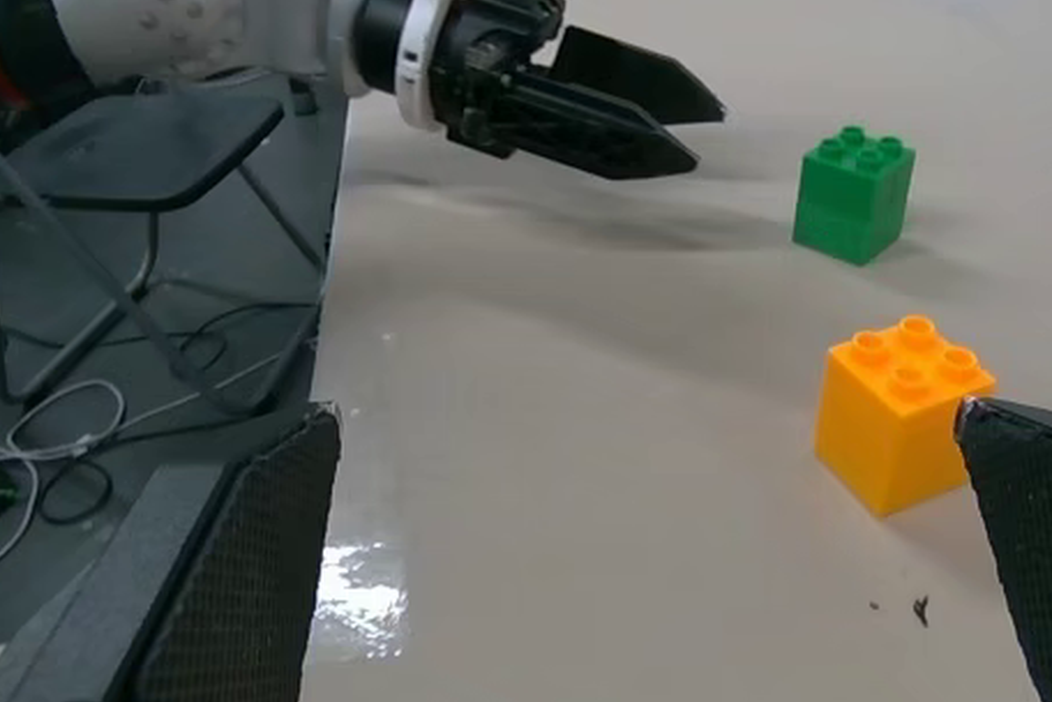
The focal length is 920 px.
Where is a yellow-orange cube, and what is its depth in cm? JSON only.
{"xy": [896, 412], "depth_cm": 22.0}
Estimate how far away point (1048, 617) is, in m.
0.084
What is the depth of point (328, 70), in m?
0.362
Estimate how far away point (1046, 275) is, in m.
0.331
